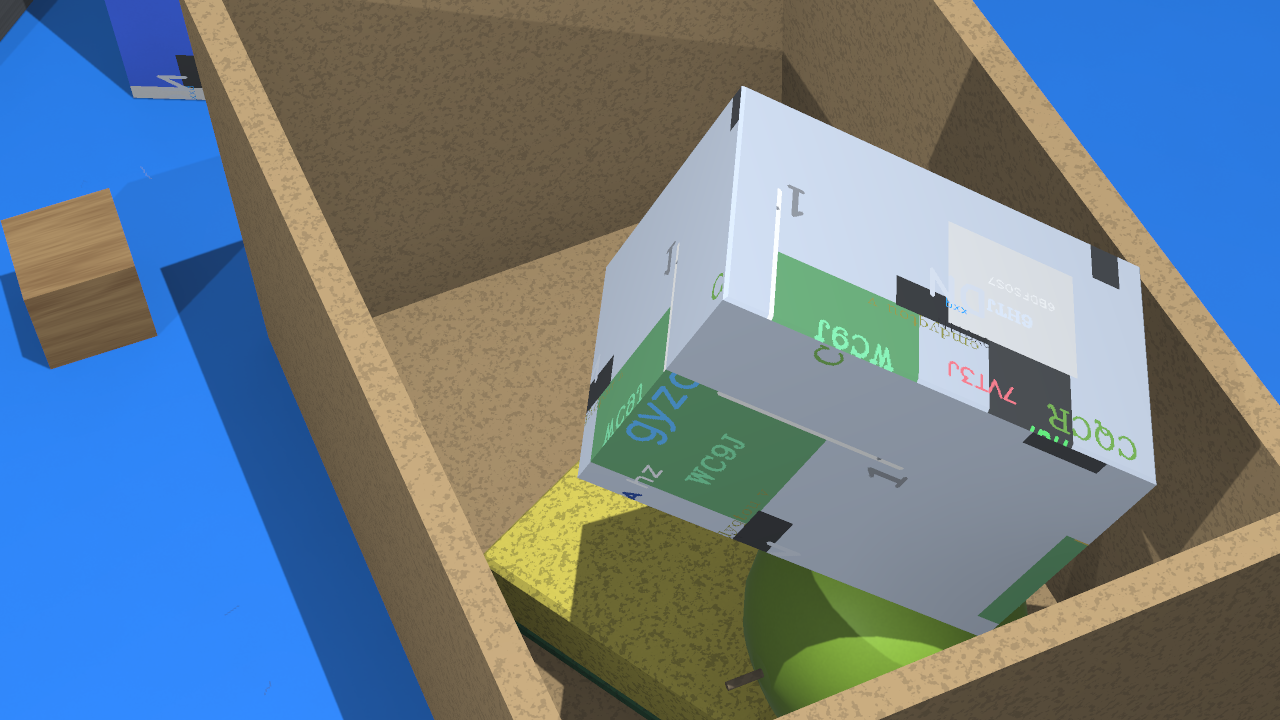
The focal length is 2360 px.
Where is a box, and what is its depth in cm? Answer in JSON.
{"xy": [869, 370], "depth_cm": 51.8}
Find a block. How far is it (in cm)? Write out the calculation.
Position in the image: (78, 278)
Endpoints: (54, 204), (101, 353)
Span in the image = √((101 - 54)² + (353 - 204)²) = 156 px
True span ≈ 5.3 cm
Distance from the camera = focal length · true span / span in the image = 2360 · 5.3 / 156 = 80.2 cm
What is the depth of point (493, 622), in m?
0.541
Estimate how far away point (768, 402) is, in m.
0.528
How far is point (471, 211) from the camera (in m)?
0.792
